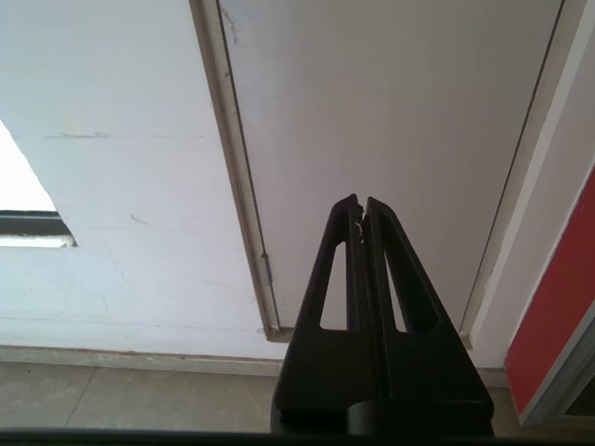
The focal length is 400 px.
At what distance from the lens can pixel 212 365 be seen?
1.233 m

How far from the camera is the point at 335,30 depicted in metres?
0.618

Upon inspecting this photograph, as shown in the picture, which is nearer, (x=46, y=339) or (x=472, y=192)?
(x=472, y=192)

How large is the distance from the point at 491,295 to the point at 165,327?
0.870 meters

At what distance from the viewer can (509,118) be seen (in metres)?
0.663

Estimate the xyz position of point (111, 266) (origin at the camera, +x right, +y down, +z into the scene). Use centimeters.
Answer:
(-45.2, 10.7, 101.6)

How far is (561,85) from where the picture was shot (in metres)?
0.605

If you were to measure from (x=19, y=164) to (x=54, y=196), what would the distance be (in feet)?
0.443

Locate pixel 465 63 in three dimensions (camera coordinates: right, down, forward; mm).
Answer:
(265, -252, 618)

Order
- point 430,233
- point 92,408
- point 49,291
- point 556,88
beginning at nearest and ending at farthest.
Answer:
point 556,88 → point 430,233 → point 49,291 → point 92,408

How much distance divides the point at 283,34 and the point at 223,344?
2.837ft

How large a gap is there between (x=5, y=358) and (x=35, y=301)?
38.8 cm

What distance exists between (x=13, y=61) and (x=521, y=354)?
3.909 ft

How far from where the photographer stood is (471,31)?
1.930ft

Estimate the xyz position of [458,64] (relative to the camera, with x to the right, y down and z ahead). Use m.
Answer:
(0.255, -0.252, 0.621)

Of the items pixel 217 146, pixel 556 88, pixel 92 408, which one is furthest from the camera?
pixel 92 408

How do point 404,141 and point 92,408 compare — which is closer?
point 404,141

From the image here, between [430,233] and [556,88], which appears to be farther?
[430,233]

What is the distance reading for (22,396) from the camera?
1.285 meters

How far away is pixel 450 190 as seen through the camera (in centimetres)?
77.2

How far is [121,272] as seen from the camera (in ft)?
3.353

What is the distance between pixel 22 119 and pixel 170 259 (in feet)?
1.302

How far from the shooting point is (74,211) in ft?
2.983
